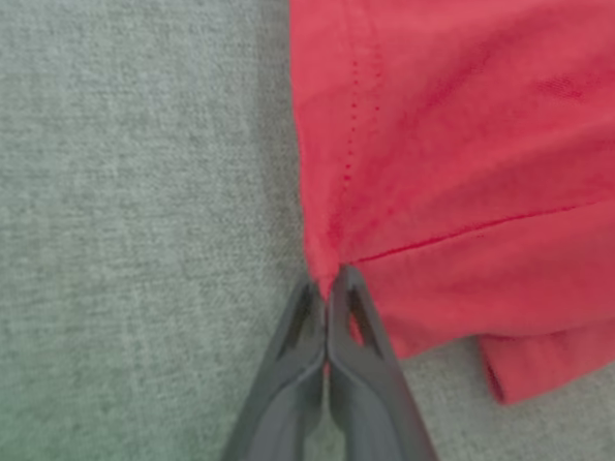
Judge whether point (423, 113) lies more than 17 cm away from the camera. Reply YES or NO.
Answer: NO
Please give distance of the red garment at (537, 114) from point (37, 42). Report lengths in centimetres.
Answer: 12 cm
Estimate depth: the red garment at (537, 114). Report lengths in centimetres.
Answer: 13 cm
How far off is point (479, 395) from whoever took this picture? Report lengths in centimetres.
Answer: 11 cm
